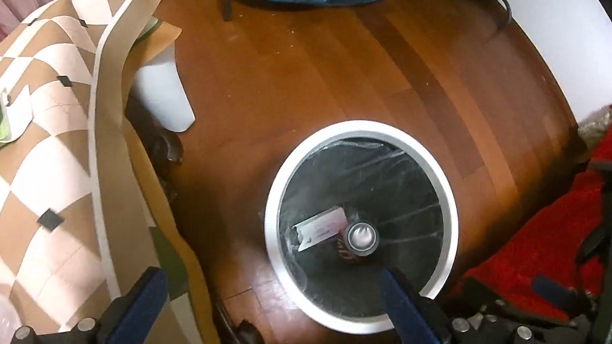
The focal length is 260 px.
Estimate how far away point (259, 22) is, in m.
0.664
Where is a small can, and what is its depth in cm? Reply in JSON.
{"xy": [358, 241], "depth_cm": 42.8}
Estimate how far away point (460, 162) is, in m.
0.585
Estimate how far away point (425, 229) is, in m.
0.325
